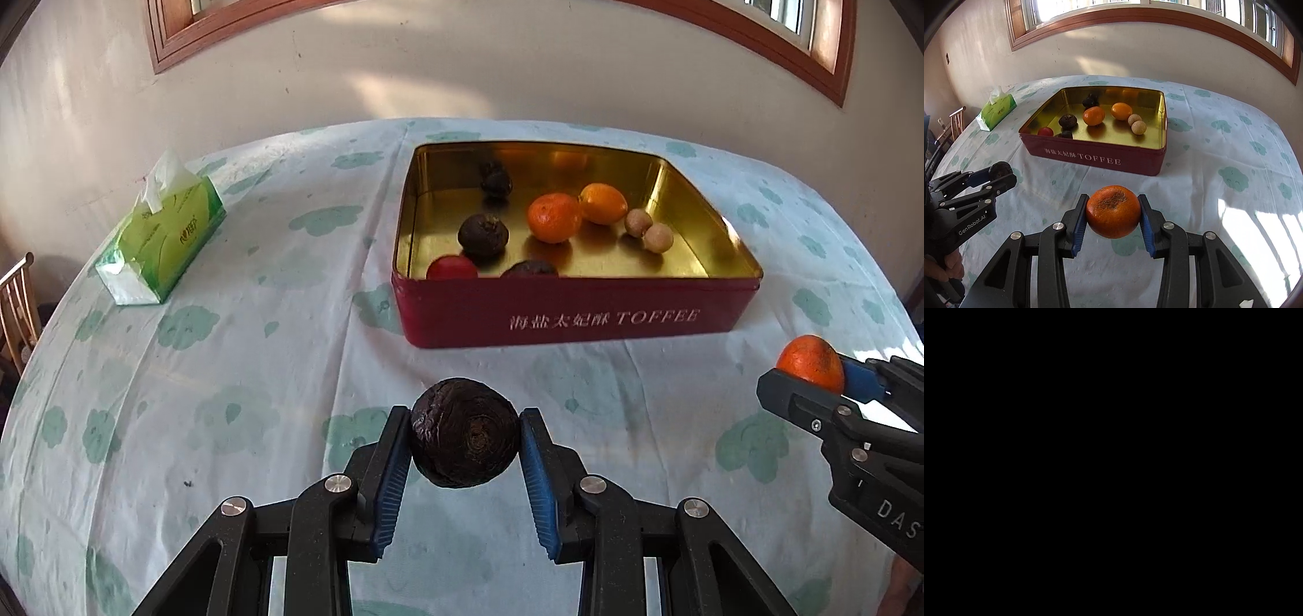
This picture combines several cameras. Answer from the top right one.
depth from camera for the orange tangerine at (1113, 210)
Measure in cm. The range from the camera to the orange tangerine at (1113, 210) is 8.9 centimetres.
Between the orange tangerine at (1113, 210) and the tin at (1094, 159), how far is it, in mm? From the tin at (1094, 159) to the orange tangerine at (1113, 210) it is 119 millimetres.
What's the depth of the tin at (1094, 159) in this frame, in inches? Looking through the camera, the tin at (1094, 159) is about 7.9 inches away.
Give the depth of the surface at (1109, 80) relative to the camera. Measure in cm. The estimated depth of the surface at (1109, 80) from the camera is 43.7 centimetres.
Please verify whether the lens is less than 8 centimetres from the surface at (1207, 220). No.
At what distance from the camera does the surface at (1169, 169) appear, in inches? From the lens, the surface at (1169, 169) is about 7.9 inches away.
